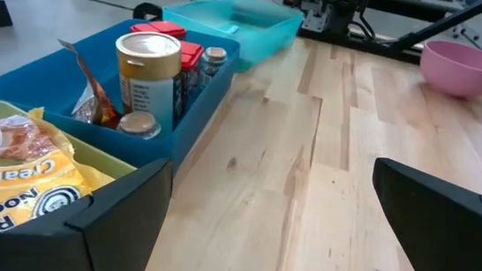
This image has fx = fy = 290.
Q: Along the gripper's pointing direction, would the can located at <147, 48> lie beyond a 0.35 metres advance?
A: No
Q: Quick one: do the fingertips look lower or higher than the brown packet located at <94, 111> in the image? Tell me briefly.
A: The fingertips are lower in the image.
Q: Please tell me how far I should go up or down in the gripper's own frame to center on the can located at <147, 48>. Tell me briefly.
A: Target offset 0.027 metres up.
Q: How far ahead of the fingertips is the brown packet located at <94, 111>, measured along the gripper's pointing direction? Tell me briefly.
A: 0.127 metres in the pointing direction.
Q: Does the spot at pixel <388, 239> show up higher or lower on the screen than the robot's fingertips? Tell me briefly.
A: The spot at pixel <388, 239> is lower in the photo.
